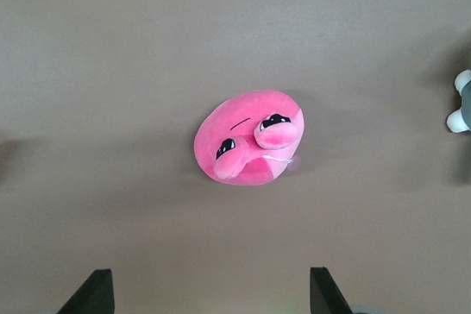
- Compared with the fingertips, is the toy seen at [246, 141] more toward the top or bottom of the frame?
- The toy seen at [246, 141] is nearer the top of the frame than the fingertips.
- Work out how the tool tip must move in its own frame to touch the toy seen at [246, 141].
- Move 3.0 centimetres right, 3.8 centimetres up and 30.3 centimetres forward.
